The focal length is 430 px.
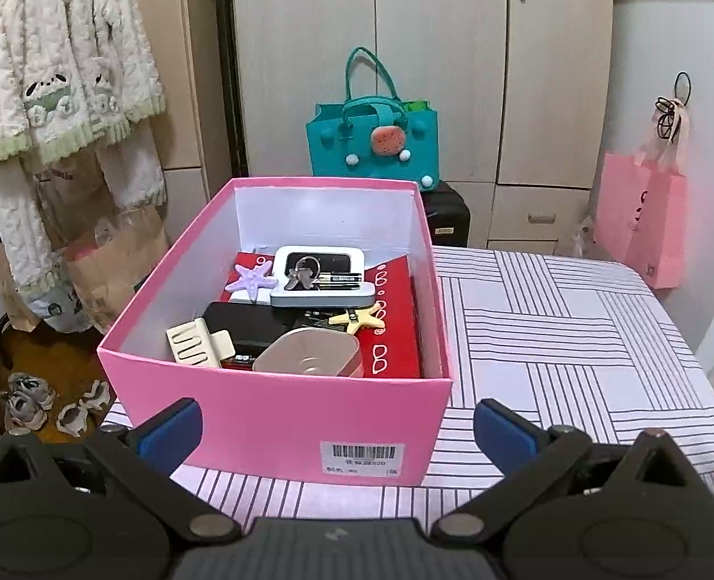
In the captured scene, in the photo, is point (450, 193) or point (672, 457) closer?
point (672, 457)

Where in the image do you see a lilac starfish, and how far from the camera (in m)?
(250, 280), 0.416 m

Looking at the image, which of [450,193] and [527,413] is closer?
[527,413]

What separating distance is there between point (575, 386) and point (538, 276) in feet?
0.626

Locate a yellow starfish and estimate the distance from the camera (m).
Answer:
[361, 316], 0.384 m

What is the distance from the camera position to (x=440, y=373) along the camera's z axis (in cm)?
23.6

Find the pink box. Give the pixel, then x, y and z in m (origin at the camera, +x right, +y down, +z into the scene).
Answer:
(270, 424), at (-0.050, 0.079, 0.238)

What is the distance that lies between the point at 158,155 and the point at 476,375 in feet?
3.962

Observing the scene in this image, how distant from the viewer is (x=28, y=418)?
3.234 feet

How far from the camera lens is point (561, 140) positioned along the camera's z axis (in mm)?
1132

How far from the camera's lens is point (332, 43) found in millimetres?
965

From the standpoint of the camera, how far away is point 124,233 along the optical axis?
1.050 meters

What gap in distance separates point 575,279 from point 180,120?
3.814 feet

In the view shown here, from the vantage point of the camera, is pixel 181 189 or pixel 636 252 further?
pixel 181 189

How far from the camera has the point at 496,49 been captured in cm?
98.3

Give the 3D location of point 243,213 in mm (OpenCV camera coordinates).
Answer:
(-131, -90, 480)

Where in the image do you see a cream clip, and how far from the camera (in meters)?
(198, 344), 0.311 meters

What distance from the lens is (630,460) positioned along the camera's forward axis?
7.1 cm

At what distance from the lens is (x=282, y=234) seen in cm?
49.0

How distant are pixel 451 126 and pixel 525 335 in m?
0.861

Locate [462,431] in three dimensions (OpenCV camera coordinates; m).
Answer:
(0.085, 0.112, 0.319)
